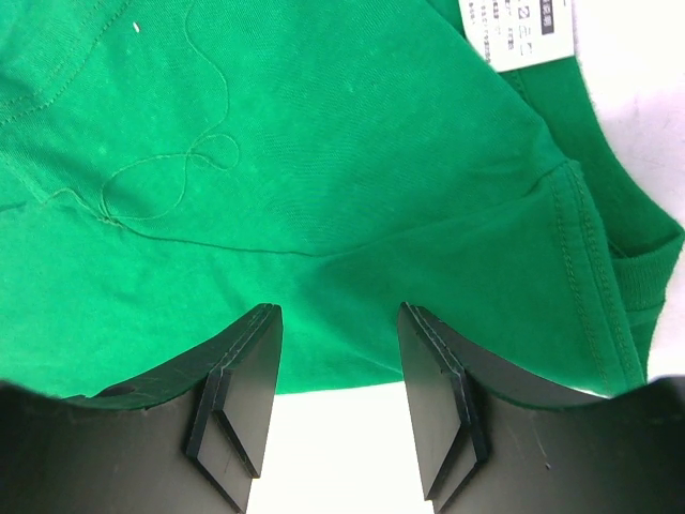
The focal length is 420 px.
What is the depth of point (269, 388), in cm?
12.8
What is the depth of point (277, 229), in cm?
17.2
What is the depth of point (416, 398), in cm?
12.2
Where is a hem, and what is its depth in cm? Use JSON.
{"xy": [343, 354], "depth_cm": 18.2}
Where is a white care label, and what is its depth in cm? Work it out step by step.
Pixel: (519, 26)
Endpoints: (467, 36), (573, 36)
Size in pixels = 573 - 467 = 106 px
Real size ~ 3.1 cm
Distance = focal length * real size / size in pixels = 420 * 3.1 / 106 = 12.3 cm
